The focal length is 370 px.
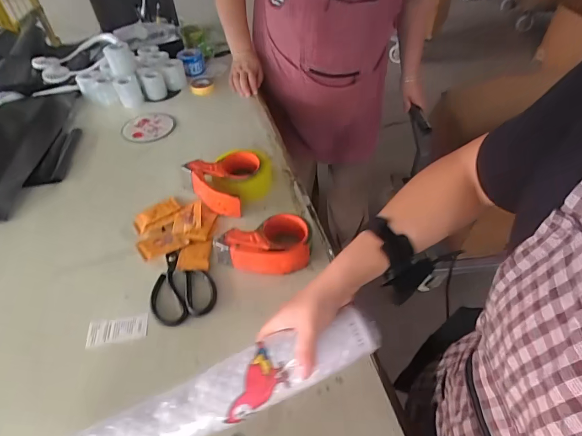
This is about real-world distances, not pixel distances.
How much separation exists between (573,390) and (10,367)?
0.719m

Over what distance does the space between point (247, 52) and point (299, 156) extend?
455 mm

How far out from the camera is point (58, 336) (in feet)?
1.969

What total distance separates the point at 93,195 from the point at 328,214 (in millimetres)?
1106

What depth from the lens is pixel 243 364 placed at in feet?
1.353

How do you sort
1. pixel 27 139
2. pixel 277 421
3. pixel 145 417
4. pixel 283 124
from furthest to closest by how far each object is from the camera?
pixel 283 124, pixel 27 139, pixel 277 421, pixel 145 417

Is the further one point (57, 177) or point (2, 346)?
point (57, 177)

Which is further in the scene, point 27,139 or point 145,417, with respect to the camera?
point 27,139

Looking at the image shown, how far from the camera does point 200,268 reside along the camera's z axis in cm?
63.2

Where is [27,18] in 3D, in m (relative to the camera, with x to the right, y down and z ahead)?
(-1.572, -1.187, 2.188)

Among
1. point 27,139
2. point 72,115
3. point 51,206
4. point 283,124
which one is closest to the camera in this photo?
point 51,206

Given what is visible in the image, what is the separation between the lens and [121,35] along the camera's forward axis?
4.283 ft

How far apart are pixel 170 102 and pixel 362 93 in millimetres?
581

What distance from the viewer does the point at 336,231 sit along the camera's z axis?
178.8cm

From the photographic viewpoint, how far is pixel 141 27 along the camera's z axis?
1.326 metres

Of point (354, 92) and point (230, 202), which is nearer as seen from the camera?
point (230, 202)

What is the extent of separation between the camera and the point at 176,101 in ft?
3.392

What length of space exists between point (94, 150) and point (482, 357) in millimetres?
882

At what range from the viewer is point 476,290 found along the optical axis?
0.645 meters

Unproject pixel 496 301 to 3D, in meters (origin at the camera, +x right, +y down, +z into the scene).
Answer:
(0.171, 0.070, 0.306)

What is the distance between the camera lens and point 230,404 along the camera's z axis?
39.7 centimetres

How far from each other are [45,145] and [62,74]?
401mm

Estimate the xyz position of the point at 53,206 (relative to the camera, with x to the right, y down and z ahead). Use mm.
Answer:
(-497, -24, 769)
